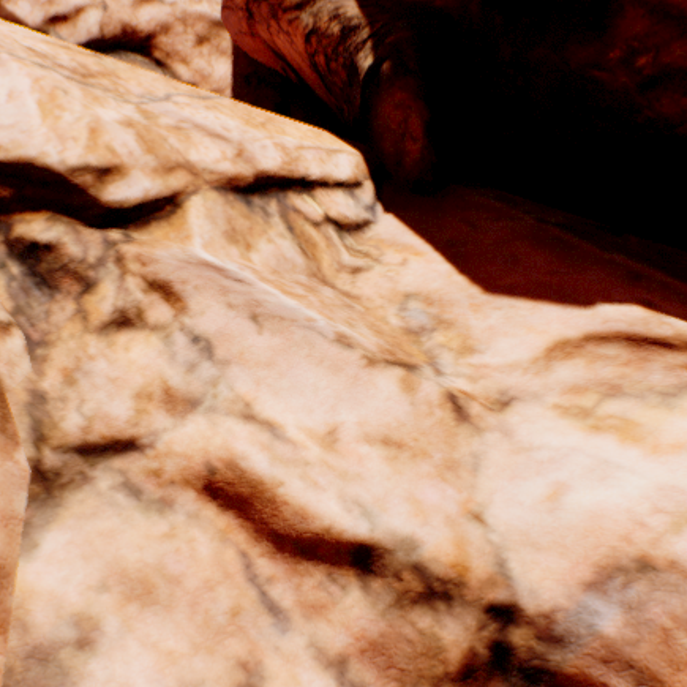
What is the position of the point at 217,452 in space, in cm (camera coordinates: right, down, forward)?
(-115, 100, 450)

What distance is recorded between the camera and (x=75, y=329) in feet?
17.4

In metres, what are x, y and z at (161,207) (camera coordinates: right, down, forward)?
(-2.33, -1.72, 6.51)

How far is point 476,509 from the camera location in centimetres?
406

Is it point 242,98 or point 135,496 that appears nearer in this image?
point 135,496

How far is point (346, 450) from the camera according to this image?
4.43 m

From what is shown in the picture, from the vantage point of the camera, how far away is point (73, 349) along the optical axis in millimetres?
5185

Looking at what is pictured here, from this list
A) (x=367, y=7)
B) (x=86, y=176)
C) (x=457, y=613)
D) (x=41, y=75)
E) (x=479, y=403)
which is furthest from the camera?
(x=367, y=7)

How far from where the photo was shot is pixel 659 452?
3771 millimetres

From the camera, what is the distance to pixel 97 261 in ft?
18.5

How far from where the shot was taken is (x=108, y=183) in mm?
6421

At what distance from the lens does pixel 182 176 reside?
673 cm

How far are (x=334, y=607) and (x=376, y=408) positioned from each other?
1.72 m

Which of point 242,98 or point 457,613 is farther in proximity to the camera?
point 242,98

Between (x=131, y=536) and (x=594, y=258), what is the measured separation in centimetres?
542

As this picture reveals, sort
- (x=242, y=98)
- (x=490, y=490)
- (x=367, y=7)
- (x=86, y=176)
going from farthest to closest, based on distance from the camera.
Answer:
(x=242, y=98)
(x=367, y=7)
(x=86, y=176)
(x=490, y=490)

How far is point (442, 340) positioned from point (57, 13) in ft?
37.1

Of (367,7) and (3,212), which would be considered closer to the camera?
(3,212)

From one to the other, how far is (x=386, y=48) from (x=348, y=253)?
2973 millimetres

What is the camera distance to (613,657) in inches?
124

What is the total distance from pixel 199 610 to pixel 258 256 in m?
4.32

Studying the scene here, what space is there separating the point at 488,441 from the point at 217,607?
2.60m

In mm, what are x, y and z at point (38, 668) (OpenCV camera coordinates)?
(-2092, 2237, 3257)
